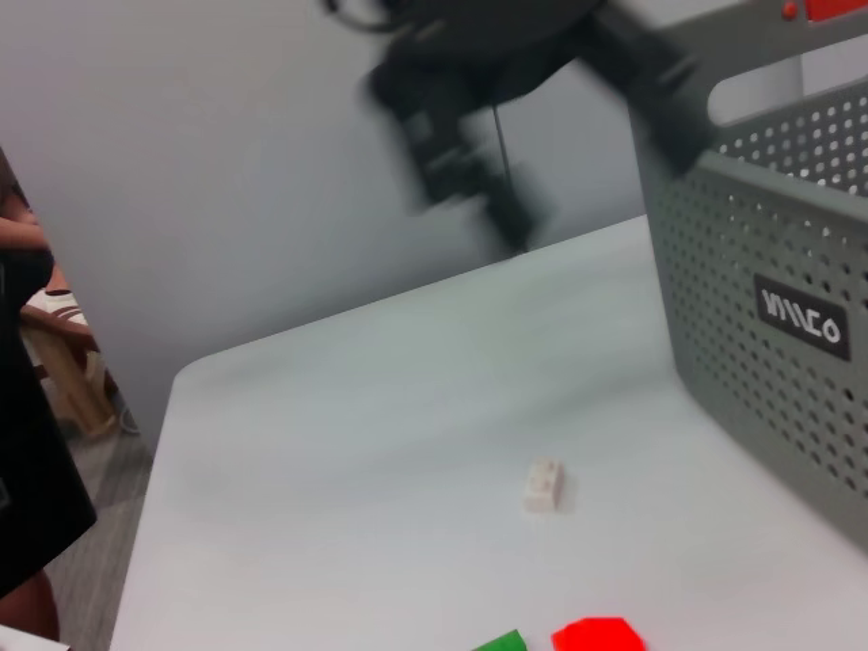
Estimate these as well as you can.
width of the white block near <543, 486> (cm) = 1.9
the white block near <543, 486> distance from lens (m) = 0.430
